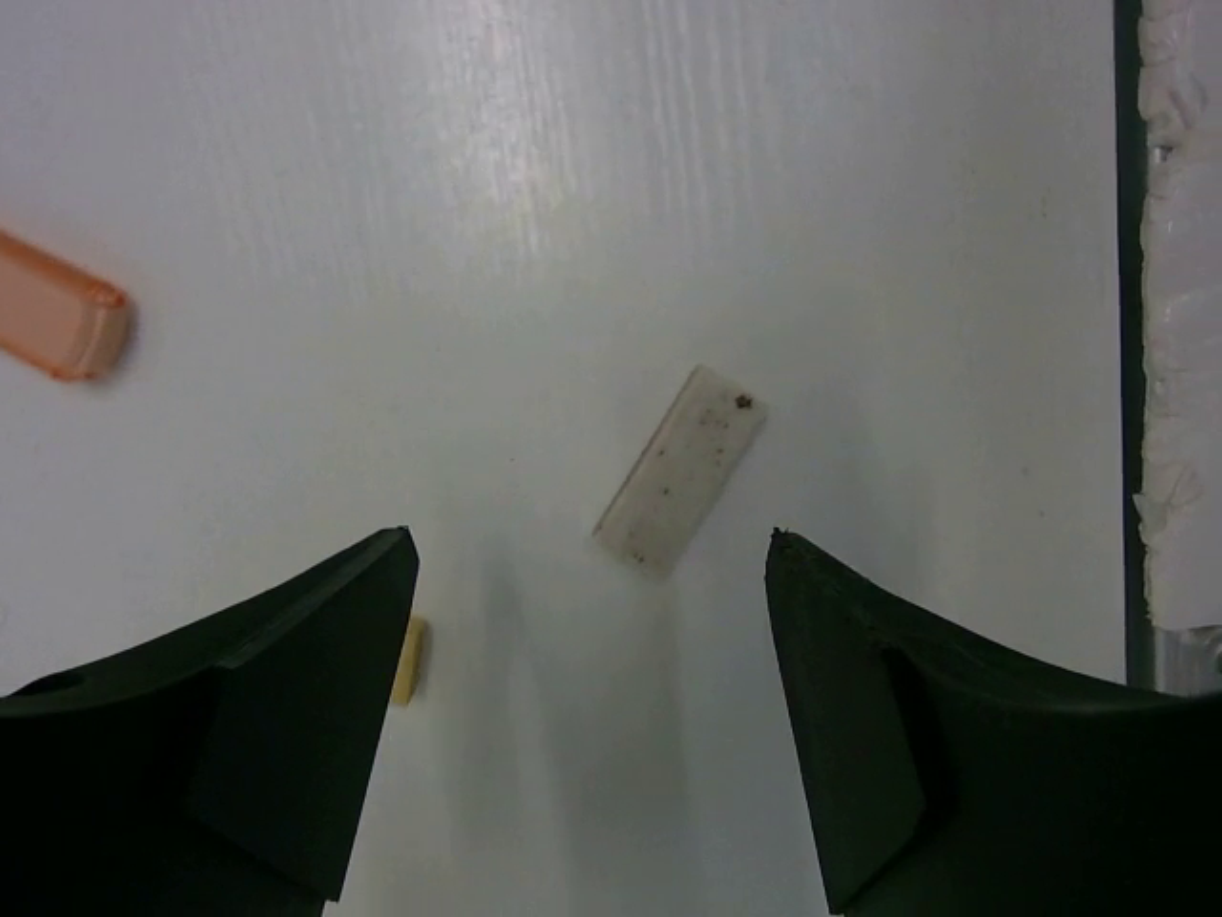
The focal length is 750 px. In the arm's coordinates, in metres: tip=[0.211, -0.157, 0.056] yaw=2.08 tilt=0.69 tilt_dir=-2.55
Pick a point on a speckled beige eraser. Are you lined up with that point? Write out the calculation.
Speckled beige eraser: at (678, 470)
Where the gripper would land if it went straight down: (606, 492)
Offset right in the picture ≈ 0.020 m
Offset up in the picture ≈ 0.006 m
Picture right, in the arm's axes = (cos(yaw), sin(yaw)) = (cos(2.08), sin(2.08)) = (-0.487, 0.873)
Picture up, in the arm's axes = (-sin(yaw), cos(yaw)) = (-0.873, -0.487)
Move = offset right × picture right + offset up × picture up = 0.020 × (-0.487, 0.873) + 0.006 × (-0.873, -0.487) = (-0.015, 0.015) m
New position = tip + move = (0.211, -0.157) + (-0.015, 0.015) = (0.196, -0.142) m
Distance to move = √((-0.015)² + 0.015²) = 0.021 m
Lined up (within 0.02 m)? 0.021 ≥ 0.02, so no
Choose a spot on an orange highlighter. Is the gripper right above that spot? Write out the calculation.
Orange highlighter: at (58, 325)
Where the gripper would land if it went straight down: (606, 492)
Offset right in the picture ≈ -0.134 m
Offset up in the picture ≈ 0.046 m
Picture right, in the arm's axes = (cos(yaw), sin(yaw)) = (cos(2.08), sin(2.08)) = (-0.487, 0.873)
Picture up, in the arm's axes = (-sin(yaw), cos(yaw)) = (-0.873, -0.487)
Move = offset right × picture right + offset up × picture up = -0.134 × (-0.487, 0.873) + 0.046 × (-0.873, -0.487) = (0.025, -0.139) m
New position = tip + move = (0.211, -0.157) + (0.025, -0.139) = (0.236, -0.296) m
Distance to move = √(0.025² + (-0.139)²) = 0.141 m
Lined up (within 0.02 m)? 0.141 ≥ 0.02, so no
